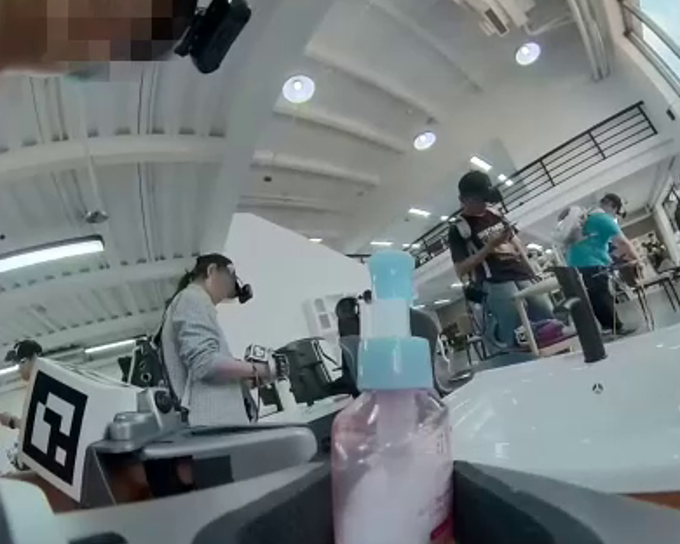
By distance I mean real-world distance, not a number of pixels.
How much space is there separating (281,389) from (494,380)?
130.0 centimetres

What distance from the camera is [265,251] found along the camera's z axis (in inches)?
163.28

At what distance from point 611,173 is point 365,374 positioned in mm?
6302

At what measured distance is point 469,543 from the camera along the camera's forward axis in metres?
0.05

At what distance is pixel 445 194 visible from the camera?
23.668 feet

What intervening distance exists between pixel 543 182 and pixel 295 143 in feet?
18.54

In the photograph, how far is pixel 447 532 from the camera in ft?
0.19

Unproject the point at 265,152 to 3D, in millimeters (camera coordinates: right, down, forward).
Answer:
(-1765, -2812, 6252)

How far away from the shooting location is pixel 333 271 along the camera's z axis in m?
4.83

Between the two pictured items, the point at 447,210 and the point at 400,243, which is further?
the point at 400,243

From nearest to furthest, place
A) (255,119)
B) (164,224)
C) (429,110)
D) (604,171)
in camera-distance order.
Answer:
(255,119), (164,224), (604,171), (429,110)

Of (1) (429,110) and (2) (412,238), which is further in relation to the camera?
(2) (412,238)

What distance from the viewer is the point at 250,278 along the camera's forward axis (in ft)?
12.06

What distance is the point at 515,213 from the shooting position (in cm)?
510.7

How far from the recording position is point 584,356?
320 millimetres

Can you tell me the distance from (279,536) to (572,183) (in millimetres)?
6286

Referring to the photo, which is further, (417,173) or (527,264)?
(417,173)

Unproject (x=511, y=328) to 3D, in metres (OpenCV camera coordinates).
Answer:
(0.965, 0.287, 1.257)

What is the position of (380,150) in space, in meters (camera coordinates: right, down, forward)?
(1.018, -3.355, 7.162)

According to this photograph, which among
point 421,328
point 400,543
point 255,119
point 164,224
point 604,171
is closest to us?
point 400,543

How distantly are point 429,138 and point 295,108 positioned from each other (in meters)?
2.88

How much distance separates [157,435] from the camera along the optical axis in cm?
14.0

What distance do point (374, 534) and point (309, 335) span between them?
150.89 inches
